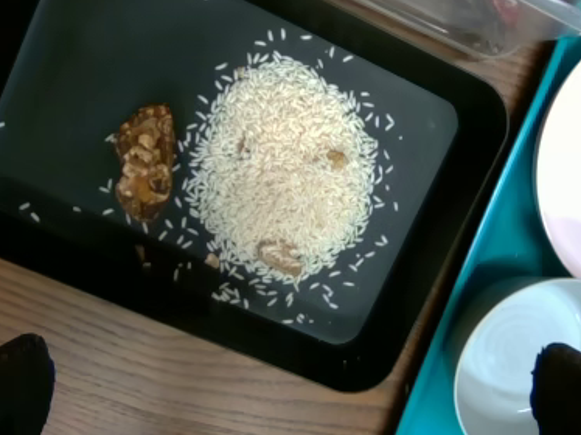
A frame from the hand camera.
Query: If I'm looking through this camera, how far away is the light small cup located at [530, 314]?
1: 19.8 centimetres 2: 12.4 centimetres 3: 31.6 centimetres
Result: 3: 31.6 centimetres
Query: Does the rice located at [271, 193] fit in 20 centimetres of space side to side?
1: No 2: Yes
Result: 2: Yes
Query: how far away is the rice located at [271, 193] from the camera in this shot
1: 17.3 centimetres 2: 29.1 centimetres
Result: 2: 29.1 centimetres
